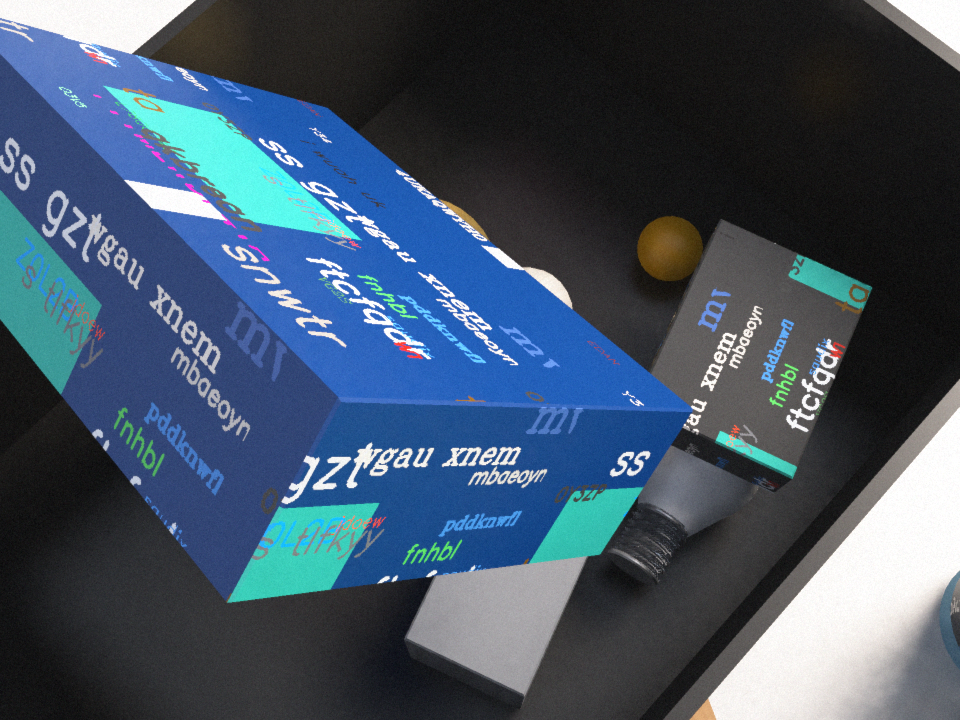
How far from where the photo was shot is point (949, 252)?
22.43 inches

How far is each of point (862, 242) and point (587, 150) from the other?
0.460ft

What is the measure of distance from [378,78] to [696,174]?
16.2cm

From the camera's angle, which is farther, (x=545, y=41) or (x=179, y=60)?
(x=545, y=41)

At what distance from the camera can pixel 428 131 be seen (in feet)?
2.172

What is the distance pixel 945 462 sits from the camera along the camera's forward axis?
60.9cm

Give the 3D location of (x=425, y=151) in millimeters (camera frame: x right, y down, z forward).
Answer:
(-27, -103, 658)

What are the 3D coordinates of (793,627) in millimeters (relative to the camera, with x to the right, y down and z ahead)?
(138, 118, 584)

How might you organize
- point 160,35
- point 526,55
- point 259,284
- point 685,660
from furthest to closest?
point 526,55
point 685,660
point 160,35
point 259,284

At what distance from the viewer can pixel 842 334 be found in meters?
0.536

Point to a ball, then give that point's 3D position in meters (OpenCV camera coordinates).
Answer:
(669, 248), at (0.087, -0.051, 0.609)

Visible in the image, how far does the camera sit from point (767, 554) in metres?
0.591

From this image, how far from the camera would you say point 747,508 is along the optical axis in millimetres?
598

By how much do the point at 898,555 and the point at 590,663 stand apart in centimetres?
14.8

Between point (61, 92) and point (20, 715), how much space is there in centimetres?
21.3

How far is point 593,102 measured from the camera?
26.29 inches

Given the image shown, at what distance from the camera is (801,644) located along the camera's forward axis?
0.582 meters
